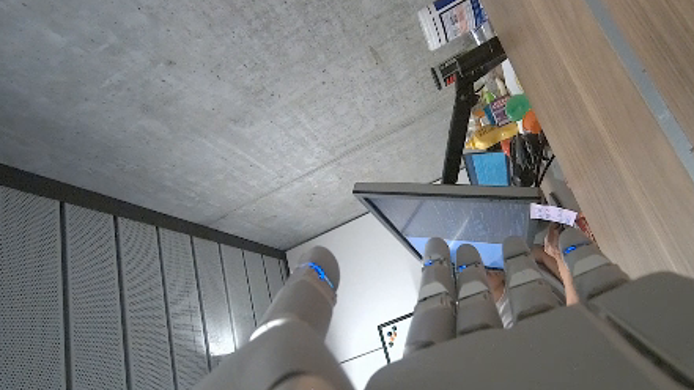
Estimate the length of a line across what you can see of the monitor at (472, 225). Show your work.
Physical span ≈ 35.1 cm
Edge pixels: (383, 223), (537, 228)
Span in pixels = √((537 - 383)² + (228 - 223)²) = 154 px
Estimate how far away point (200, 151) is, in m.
1.46
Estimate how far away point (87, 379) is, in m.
1.21
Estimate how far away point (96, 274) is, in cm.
137.0
